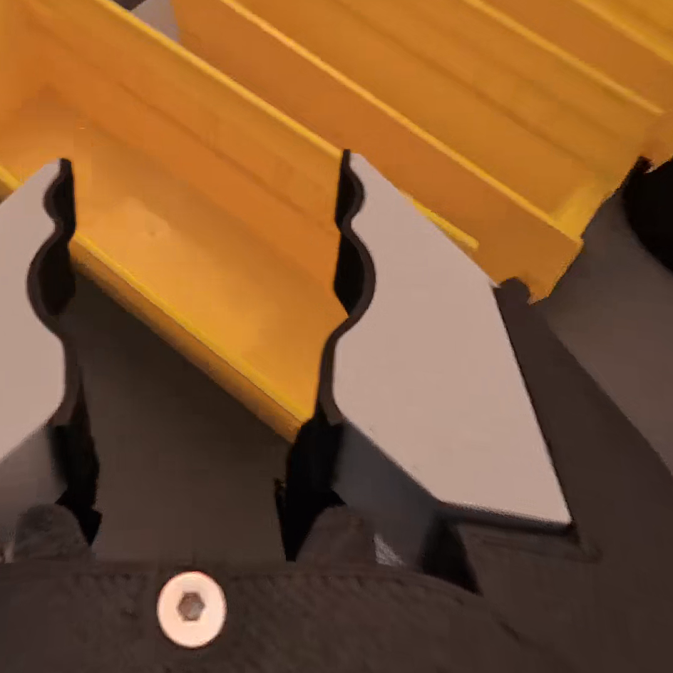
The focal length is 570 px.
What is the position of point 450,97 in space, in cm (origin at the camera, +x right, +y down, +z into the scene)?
(7.4, -16.1, 38.2)

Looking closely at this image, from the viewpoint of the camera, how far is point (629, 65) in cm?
36.2

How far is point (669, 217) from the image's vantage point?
425 millimetres

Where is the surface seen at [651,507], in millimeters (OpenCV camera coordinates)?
(32, 16, 76)

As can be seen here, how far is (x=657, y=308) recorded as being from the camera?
425 mm

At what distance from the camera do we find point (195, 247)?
0.33m

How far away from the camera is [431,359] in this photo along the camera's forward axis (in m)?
0.09

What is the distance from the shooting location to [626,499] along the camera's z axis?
0.249 ft

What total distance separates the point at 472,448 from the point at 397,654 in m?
0.03

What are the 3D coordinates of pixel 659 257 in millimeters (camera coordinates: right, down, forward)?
(205, -61, 433)

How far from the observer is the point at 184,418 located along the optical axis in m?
0.33

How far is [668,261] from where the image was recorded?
43.2 centimetres

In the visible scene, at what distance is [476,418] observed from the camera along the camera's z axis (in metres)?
0.08
